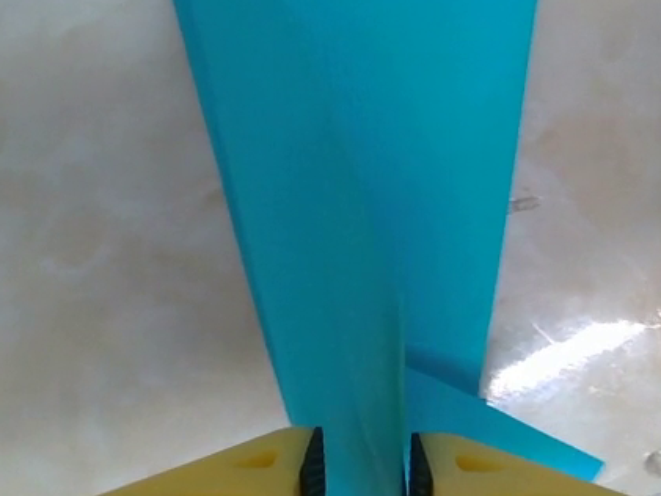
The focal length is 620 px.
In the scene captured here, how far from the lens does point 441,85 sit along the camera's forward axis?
12.0 cm

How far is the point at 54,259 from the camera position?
0.122 metres

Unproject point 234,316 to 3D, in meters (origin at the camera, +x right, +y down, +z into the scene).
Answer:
(-0.019, 0.014, 0.126)

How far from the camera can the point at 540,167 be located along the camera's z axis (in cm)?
12.5

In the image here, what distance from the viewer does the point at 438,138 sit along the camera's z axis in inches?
4.81

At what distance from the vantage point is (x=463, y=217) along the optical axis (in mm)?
125

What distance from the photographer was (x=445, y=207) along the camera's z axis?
125 mm

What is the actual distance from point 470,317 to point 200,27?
0.079 m

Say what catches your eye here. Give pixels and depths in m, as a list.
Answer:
- paper plane (366, 88): 0.120 m

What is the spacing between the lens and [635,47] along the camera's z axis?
122mm

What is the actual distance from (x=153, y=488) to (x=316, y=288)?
2.35 inches

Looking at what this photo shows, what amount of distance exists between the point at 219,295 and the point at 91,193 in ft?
0.102

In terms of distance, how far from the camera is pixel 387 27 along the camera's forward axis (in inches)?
4.65

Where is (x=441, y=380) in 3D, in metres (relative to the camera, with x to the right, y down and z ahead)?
(0.024, 0.028, 0.130)

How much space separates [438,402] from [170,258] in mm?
63
